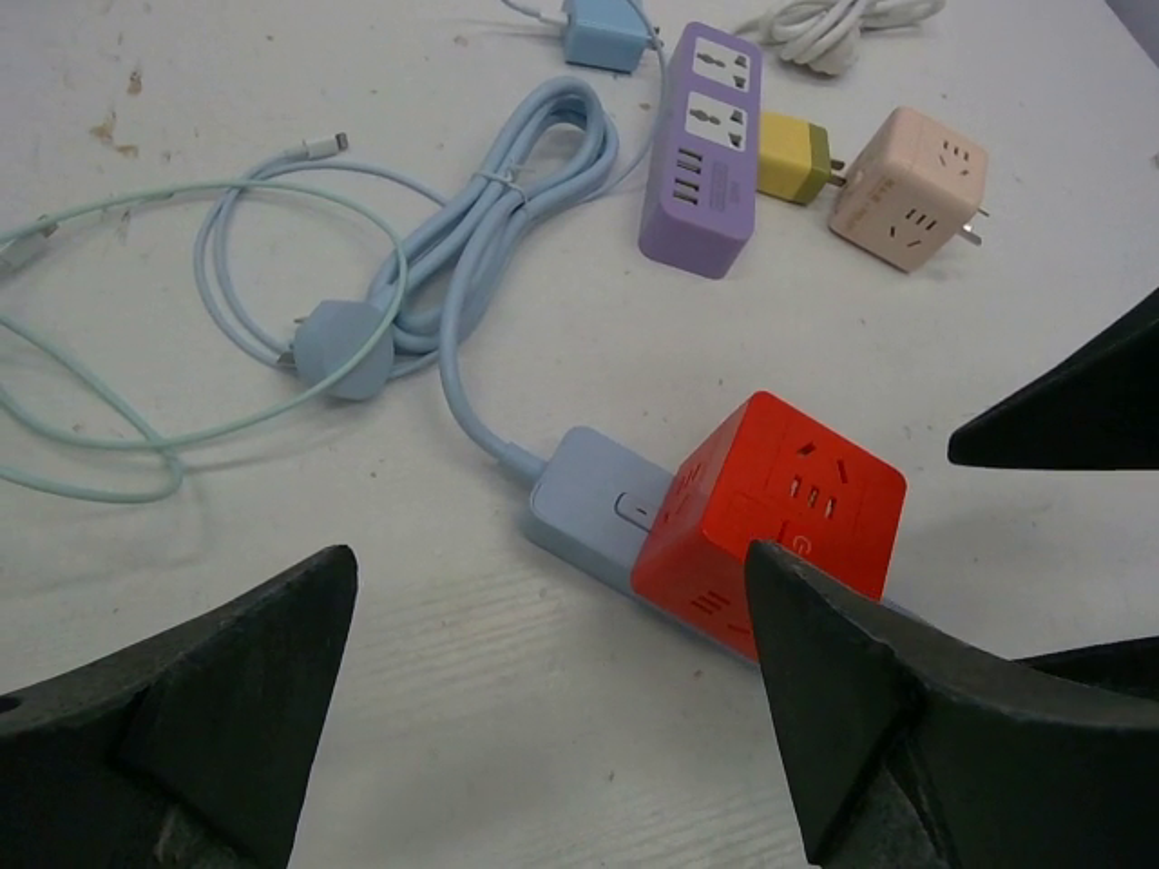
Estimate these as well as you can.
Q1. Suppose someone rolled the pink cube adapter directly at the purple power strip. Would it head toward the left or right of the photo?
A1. left

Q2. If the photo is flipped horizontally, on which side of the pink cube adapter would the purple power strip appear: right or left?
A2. right

